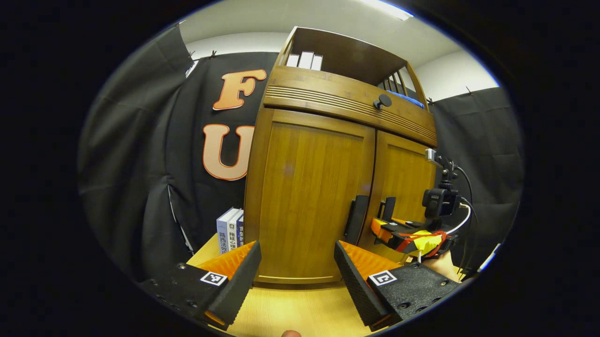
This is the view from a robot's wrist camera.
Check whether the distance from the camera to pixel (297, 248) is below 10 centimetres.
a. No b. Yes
a.
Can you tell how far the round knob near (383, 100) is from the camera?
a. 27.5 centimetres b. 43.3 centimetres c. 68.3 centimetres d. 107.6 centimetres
a.
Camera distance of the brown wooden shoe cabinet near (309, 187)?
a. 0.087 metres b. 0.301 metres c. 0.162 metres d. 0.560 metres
b.
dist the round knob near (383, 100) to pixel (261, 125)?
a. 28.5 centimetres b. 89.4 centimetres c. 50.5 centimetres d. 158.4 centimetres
a.
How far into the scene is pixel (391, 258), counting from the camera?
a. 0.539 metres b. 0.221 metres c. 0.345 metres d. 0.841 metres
c.
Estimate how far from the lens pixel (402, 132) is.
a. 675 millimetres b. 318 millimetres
b.
